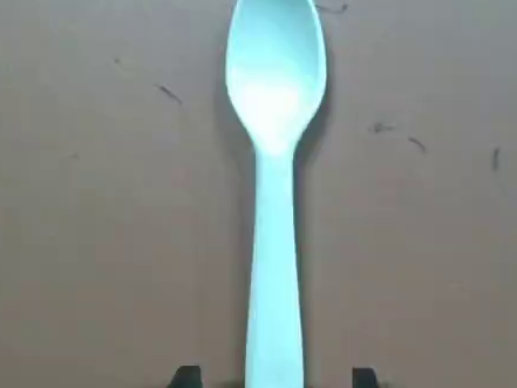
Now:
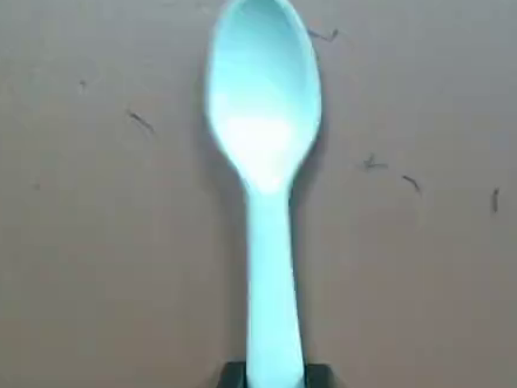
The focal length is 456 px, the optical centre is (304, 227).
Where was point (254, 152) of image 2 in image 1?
[272, 119]
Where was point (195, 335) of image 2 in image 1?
[220, 291]
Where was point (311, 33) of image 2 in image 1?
[320, 6]
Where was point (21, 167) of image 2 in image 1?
[62, 139]
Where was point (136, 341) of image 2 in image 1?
[167, 297]
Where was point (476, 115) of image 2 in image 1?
[477, 80]
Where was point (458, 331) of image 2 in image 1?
[464, 283]
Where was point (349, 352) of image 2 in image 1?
[363, 304]
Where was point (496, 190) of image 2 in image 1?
[496, 150]
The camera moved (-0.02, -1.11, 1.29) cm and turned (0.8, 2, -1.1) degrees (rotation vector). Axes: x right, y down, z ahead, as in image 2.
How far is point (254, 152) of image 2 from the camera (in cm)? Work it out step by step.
Match in image 1: (272, 119)
Lens distortion: small
With the camera's turn undone = (272, 119) rotated by (-0.8, -2, 1.1) degrees = (258, 125)
Shift in y = 125 - 152 = -27 px
Pixels from centre = 125 - 227 = -102 px
Depth = (focal length × move down - pixels from centre × move ahead) / shift = (456 × (-1.11) - (-102) × 1.29) / (-27) = (-506.16 - (-131.58)) / (-27) = -374.58 / (-27) = 13.9 cm
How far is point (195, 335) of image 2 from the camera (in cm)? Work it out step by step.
Match in image 1: (220, 291)
Lens distortion: small
With the camera's turn undone = (220, 291) rotated by (-0.8, -2, 1.1) degrees = (202, 296)
Shift in y = 296 - 335 = -39 px
Pixels from centre = 296 - 227 = 69 px
Depth = (focal length × move down - pixels from centre × move ahead) / shift = (456 × (-1.11) - 69 × 1.29) / (-39) = (-506.16 - 89.01) / (-39) = -595.17 / (-39) = 15.3 cm
